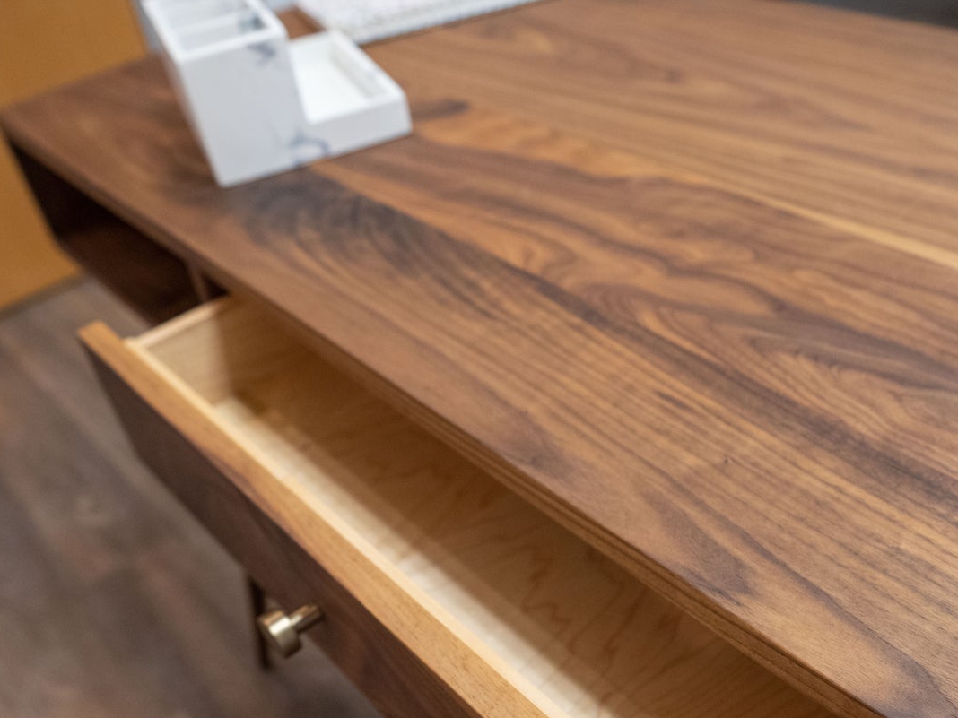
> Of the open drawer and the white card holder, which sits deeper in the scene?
The white card holder is farther.
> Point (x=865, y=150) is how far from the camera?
I'd estimate 89.5 cm.
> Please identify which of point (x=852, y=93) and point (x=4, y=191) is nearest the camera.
The nearer one is point (x=852, y=93).
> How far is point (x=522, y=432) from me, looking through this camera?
Estimated at 71.7 cm.
